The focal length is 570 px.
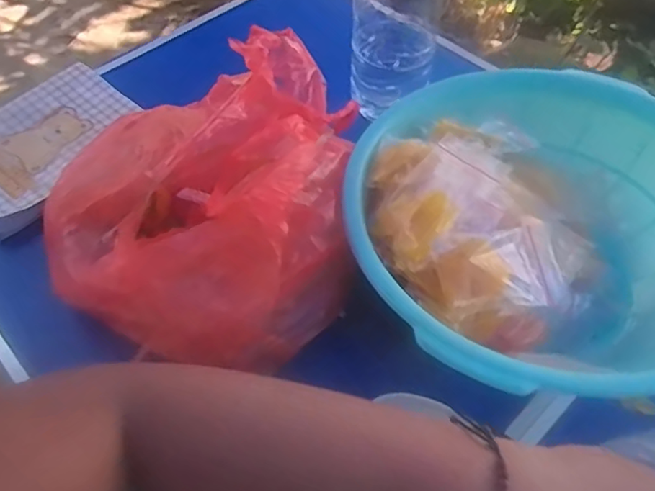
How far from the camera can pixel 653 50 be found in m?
1.10

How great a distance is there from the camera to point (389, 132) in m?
0.50

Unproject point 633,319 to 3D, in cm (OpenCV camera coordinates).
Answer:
(25.0, 6.1, 48.2)

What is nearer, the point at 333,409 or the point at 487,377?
the point at 333,409

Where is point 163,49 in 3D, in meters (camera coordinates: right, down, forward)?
(-0.207, -0.248, 0.713)

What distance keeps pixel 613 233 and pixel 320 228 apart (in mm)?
281

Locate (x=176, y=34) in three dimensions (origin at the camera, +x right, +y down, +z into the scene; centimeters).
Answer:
(-19.0, -26.5, 71.2)

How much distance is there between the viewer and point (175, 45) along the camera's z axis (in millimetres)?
720

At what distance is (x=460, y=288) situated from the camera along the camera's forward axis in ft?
1.36

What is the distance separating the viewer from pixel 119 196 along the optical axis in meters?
0.45

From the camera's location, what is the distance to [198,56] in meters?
0.75

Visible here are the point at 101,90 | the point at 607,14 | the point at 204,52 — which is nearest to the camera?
the point at 101,90

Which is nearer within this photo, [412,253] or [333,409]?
[333,409]

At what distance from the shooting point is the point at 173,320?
0.40 m

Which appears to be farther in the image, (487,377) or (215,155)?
(215,155)

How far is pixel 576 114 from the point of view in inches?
21.15

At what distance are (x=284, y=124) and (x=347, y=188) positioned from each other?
0.235 feet

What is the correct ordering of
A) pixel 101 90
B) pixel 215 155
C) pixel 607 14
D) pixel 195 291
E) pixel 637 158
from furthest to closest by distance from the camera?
pixel 607 14
pixel 101 90
pixel 637 158
pixel 215 155
pixel 195 291

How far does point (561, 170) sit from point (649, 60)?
27.63 inches

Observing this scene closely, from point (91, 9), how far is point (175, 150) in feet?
5.39

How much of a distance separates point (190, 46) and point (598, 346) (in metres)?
0.58

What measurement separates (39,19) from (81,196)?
1687mm

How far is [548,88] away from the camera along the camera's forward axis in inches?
20.93
